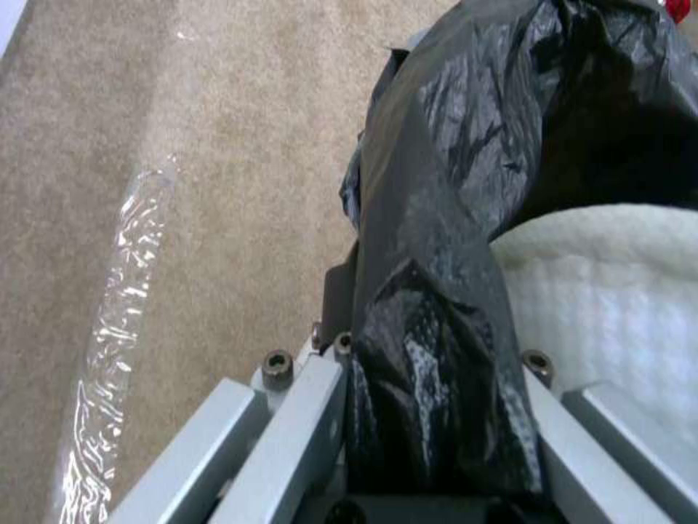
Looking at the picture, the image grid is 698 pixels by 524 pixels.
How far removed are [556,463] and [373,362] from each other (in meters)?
0.043

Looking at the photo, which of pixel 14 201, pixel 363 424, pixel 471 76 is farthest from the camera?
pixel 14 201

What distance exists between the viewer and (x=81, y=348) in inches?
13.18

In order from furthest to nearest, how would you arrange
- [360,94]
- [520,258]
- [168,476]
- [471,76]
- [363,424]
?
1. [360,94]
2. [520,258]
3. [471,76]
4. [363,424]
5. [168,476]

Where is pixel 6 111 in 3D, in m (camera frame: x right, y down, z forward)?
(-0.365, -0.119, 0.374)

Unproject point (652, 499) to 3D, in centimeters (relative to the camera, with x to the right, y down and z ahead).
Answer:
(6.2, 3.6, 7.1)

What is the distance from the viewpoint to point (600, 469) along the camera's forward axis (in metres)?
0.070

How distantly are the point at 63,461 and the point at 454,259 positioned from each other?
0.379m

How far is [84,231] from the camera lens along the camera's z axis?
36.4 cm

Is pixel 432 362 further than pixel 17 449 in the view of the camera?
No

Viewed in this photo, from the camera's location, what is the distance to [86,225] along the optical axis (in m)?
0.366

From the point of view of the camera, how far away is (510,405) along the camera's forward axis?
7.7 cm

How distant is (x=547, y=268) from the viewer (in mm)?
141

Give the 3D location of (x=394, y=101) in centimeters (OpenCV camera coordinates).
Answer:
(1.6, -4.1, 12.1)

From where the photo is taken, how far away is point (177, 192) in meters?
0.403

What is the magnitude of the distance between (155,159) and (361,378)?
0.404 metres

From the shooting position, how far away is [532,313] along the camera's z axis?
0.473 feet

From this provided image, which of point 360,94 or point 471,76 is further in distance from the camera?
point 360,94

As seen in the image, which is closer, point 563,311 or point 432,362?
point 432,362

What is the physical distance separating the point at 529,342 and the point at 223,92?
17.16 inches

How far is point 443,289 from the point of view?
0.279 feet

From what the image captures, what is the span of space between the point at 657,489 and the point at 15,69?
1.867 ft

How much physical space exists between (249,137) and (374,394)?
409 millimetres
